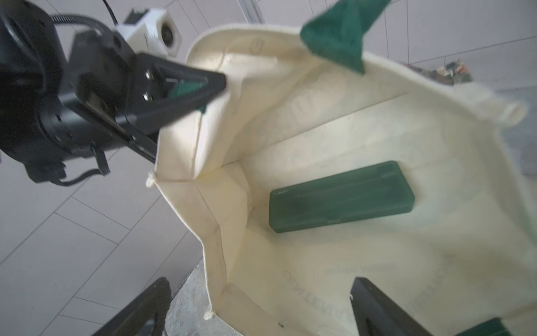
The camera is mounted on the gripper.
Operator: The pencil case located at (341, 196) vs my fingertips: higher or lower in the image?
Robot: higher
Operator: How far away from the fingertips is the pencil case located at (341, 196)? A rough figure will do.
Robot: ~19 cm
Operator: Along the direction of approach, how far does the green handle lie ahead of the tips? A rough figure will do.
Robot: ~11 cm
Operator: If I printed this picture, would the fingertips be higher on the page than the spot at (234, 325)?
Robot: yes
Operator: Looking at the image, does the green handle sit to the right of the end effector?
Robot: no
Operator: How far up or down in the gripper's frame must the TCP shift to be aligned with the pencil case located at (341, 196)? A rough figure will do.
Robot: down 5 cm
